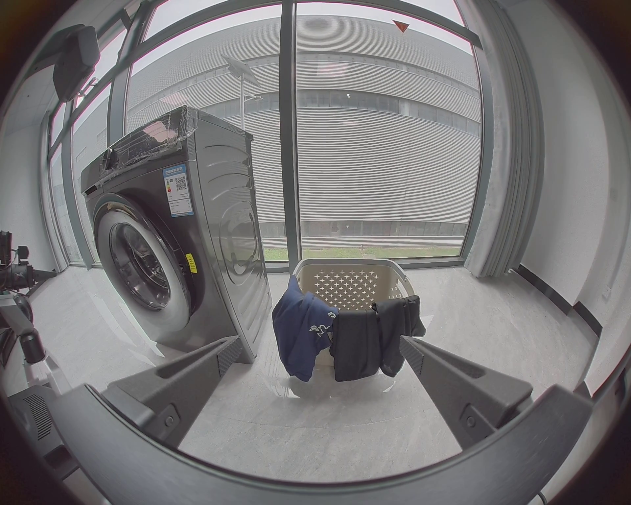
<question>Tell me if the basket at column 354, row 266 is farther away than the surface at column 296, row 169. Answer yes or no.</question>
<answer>no</answer>
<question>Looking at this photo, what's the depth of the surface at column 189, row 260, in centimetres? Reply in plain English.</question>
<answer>The surface at column 189, row 260 is at a depth of 36.9 centimetres.</answer>
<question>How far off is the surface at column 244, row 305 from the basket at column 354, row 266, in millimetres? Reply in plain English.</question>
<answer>Measured point to point, the basket at column 354, row 266 and the surface at column 244, row 305 are 435 millimetres apart.</answer>
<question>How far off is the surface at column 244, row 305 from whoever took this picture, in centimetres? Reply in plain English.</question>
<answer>The camera sees the surface at column 244, row 305 at a depth of 56.0 centimetres.</answer>
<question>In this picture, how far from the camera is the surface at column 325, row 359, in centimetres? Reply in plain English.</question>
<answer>From where the picture was taken, the surface at column 325, row 359 is about 57.4 centimetres away.</answer>
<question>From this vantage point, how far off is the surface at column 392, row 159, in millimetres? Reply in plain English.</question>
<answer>Measured from the camera, the surface at column 392, row 159 is 979 millimetres away.</answer>
